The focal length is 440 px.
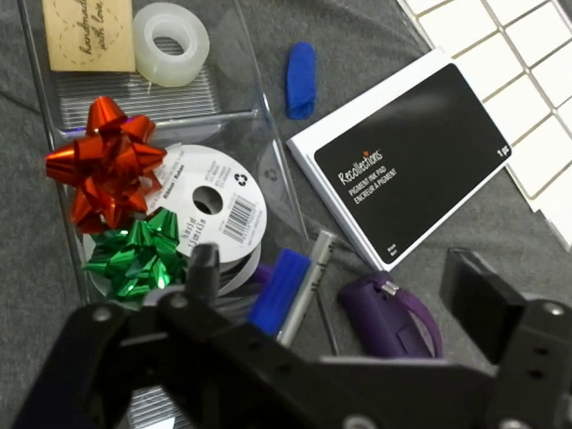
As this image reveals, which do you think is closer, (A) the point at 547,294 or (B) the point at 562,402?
(B) the point at 562,402

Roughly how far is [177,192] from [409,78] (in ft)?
0.78

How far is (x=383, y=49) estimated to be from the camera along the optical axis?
39.4 cm

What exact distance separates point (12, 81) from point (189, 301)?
0.22m

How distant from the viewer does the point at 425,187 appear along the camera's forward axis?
36.1 centimetres

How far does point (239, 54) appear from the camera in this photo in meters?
0.33

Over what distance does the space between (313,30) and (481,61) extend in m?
0.19

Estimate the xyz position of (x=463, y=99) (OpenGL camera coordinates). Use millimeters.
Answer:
(157, 103, -404)

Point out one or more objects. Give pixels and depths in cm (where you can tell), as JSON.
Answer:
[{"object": "ribbon spool", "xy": [237, 196], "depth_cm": 26.8}, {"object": "clear plastic tray", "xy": [188, 101]}, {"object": "red bow", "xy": [111, 164], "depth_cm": 20.7}, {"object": "tape roll", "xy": [176, 71], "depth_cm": 29.0}, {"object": "silver pen", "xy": [305, 288], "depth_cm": 23.0}, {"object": "green bow", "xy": [140, 257], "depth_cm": 21.4}]

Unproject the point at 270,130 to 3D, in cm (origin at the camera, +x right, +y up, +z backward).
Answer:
(-1.1, 5.7, -29.9)

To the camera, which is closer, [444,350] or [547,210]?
[444,350]

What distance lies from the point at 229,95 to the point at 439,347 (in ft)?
0.79

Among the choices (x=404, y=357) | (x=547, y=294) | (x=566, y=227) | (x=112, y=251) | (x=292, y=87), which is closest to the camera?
(x=112, y=251)

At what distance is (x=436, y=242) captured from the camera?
1.206 ft

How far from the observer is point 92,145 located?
198 mm

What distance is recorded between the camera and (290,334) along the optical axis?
0.23m

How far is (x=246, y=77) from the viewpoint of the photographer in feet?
1.07

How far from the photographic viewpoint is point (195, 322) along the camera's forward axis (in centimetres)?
10.6
